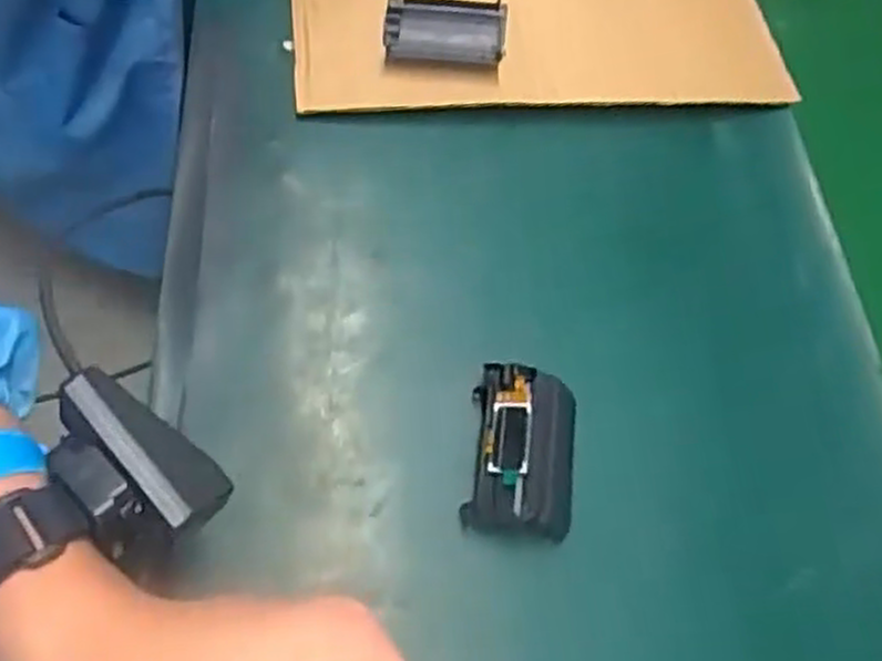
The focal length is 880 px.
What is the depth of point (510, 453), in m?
0.378
